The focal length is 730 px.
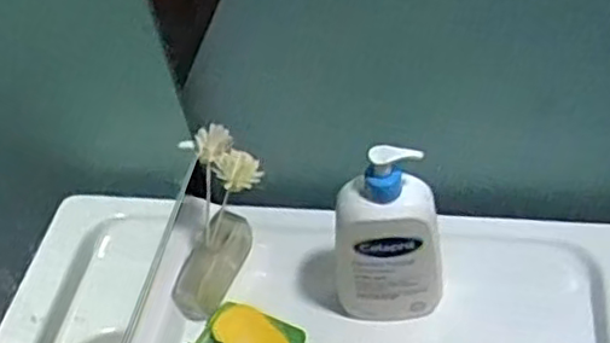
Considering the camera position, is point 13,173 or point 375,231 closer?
point 375,231

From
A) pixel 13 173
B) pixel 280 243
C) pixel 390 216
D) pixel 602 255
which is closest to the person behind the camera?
pixel 390 216

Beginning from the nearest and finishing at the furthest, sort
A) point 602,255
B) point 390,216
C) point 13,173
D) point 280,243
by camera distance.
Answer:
1. point 390,216
2. point 602,255
3. point 280,243
4. point 13,173

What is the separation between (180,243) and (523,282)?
35.6cm

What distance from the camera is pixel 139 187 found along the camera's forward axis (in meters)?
0.908

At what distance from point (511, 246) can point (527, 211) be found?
4.6 centimetres

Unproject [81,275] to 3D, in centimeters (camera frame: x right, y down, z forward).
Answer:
(-25.3, 11.9, 83.4)

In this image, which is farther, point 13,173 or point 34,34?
point 13,173

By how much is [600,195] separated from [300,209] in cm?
31.3

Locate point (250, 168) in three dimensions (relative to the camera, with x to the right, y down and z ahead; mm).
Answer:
(-48, -3, 647)

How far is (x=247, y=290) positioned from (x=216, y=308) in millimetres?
35

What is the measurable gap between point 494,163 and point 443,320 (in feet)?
0.535

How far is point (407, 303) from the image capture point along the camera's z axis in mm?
695

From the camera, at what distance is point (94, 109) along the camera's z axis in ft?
2.647

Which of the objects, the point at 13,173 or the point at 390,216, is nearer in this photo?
the point at 390,216

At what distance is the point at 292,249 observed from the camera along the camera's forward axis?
0.786 metres

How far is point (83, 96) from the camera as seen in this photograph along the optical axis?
79.2 centimetres

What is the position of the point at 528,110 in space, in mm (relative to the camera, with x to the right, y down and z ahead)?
(205, -56, 669)

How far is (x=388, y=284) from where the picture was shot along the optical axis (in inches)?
26.49

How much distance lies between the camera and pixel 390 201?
60.7 centimetres

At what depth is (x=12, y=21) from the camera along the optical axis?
0.732 m

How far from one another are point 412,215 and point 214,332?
0.818ft

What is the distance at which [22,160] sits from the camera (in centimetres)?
90.6
